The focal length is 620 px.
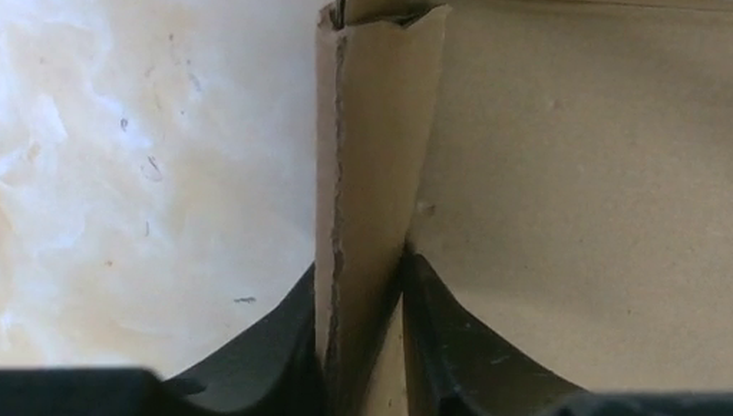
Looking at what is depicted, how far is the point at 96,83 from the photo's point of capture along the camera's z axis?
0.513 feet

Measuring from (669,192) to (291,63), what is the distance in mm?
88

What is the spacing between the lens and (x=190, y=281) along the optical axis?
17.3 centimetres

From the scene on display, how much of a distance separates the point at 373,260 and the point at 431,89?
41mm

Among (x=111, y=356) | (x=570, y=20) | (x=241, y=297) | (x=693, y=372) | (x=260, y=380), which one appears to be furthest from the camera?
(x=111, y=356)

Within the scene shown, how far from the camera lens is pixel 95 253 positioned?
0.177 m

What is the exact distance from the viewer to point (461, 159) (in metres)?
0.141

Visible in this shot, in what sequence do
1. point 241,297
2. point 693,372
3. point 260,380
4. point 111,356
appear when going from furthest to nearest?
point 111,356 → point 241,297 → point 693,372 → point 260,380

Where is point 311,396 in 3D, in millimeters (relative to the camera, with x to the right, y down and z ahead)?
(-6, 21, 71)

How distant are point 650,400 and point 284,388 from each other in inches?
2.08

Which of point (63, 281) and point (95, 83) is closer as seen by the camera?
point (95, 83)

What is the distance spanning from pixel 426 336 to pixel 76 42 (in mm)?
117

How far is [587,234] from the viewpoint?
140 mm

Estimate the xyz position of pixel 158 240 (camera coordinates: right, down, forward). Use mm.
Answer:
(-57, 9, 170)

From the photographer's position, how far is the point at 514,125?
135 mm

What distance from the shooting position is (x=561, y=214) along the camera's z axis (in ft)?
0.460

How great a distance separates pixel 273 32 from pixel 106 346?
112mm

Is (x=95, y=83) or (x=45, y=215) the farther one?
(x=45, y=215)

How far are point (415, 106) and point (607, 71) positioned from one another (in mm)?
40

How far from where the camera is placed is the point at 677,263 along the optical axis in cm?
13.8

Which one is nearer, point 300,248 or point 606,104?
point 606,104

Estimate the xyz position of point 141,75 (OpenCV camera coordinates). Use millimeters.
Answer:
(-56, -33, 153)

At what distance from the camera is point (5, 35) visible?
0.158 metres
